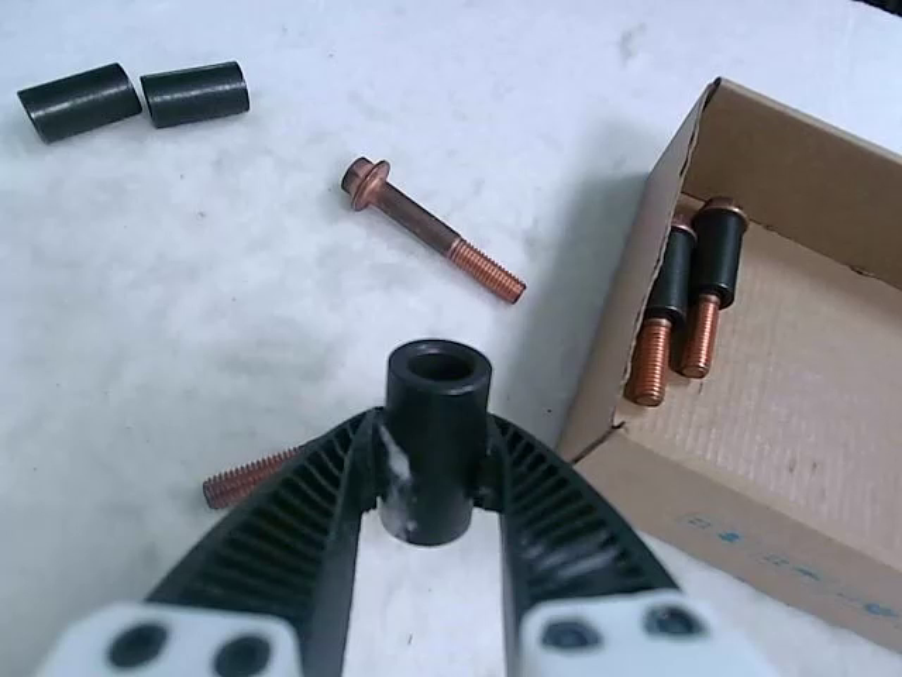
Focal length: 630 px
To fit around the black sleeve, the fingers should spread 21 millimetres.
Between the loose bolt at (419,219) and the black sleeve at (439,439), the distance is 123 millimetres.
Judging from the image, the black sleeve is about 42 millimetres long.
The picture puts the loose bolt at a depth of 225 millimetres.
